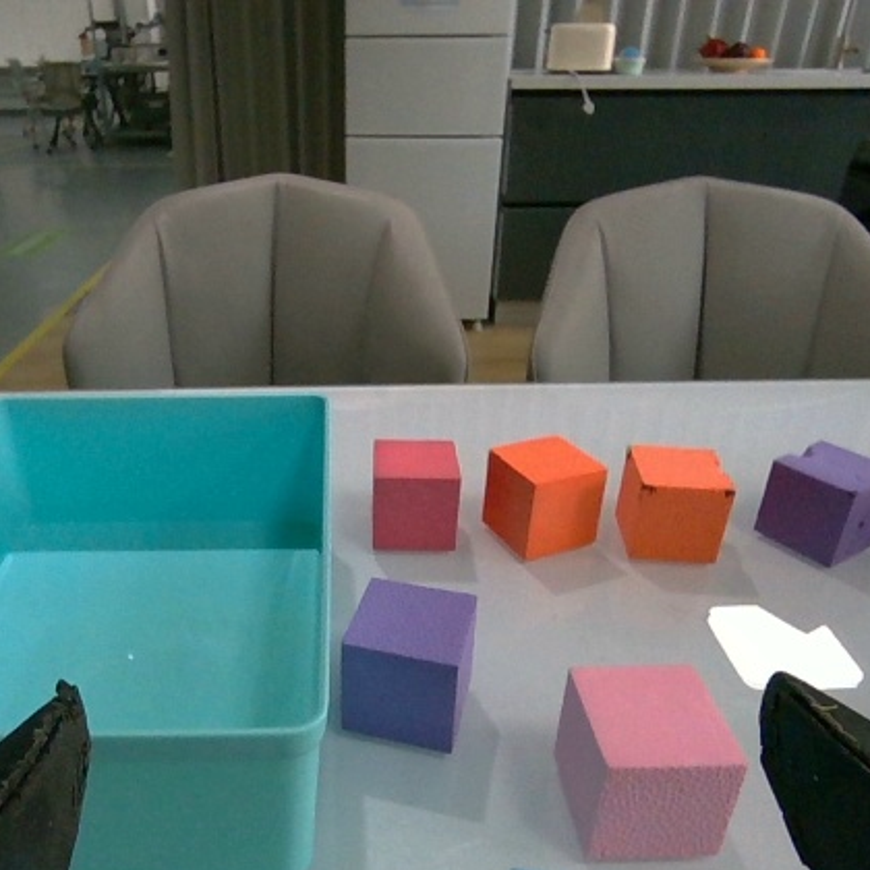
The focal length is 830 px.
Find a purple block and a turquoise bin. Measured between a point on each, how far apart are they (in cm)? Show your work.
Purple block: at (407, 647), depth: about 39.9 cm
Turquoise bin: at (123, 547), depth: about 58.6 cm
Difference across the image: about 18.7 cm
Depth difference = 58.6 - 39.9 = 18.7 cm
Total distance = sqrt(difference across the image^2 + depth difference^2) = sqrt(18.7^2 + 18.7^2) = 26.4 cm
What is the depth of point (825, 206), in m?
0.993
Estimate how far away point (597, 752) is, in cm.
34.7
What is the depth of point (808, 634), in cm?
50.6
